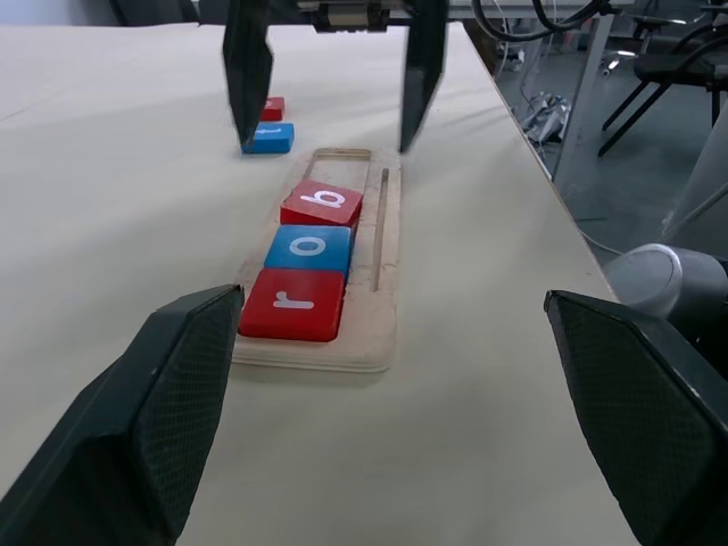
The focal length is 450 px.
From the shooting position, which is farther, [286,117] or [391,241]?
[286,117]

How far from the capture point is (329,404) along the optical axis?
0.124 meters

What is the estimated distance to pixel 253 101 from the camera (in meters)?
0.223

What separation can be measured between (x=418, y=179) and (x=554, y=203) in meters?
0.069

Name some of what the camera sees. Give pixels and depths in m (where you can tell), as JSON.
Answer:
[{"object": "blue tile", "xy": [269, 138], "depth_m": 0.244}, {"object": "red tile", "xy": [271, 107]}]

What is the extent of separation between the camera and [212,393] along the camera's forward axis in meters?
0.081

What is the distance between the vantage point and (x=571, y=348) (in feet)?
0.299

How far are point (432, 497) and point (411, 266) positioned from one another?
0.093m

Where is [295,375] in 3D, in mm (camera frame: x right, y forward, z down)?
(-19, 132, 28)

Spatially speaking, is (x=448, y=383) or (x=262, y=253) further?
(x=262, y=253)

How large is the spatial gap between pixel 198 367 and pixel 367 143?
0.734 ft

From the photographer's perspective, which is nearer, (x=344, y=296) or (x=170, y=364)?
(x=170, y=364)

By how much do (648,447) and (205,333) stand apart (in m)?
0.073

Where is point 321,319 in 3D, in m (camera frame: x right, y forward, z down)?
(-0.012, 0.134, 0.012)

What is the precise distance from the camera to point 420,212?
0.687ft

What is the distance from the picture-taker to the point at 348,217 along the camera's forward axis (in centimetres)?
18.3

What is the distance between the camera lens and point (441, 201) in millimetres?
217

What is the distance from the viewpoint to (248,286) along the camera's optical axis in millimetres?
150
